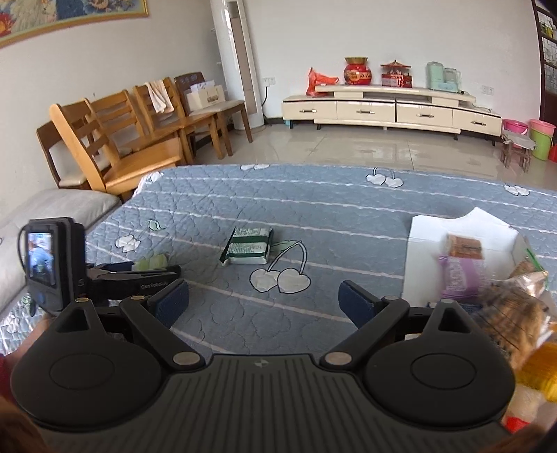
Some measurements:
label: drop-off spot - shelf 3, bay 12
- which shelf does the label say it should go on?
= shelf 3
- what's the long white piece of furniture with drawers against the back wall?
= a low cabinet
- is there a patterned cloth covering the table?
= yes
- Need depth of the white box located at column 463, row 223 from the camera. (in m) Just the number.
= 0.26
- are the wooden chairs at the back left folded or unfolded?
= unfolded
